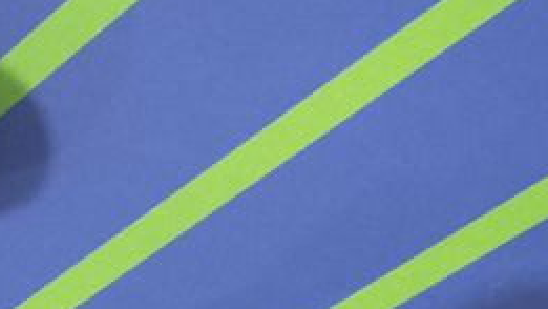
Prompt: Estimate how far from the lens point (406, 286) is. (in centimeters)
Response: 12.4 centimeters.

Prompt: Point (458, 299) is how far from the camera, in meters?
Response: 0.121 meters.

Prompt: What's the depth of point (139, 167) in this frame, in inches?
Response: 5.2 inches.

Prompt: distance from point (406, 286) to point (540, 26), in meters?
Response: 0.066 meters.

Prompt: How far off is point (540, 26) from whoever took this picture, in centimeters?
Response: 10.4 centimeters.

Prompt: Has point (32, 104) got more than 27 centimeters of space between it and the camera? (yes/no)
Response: No.

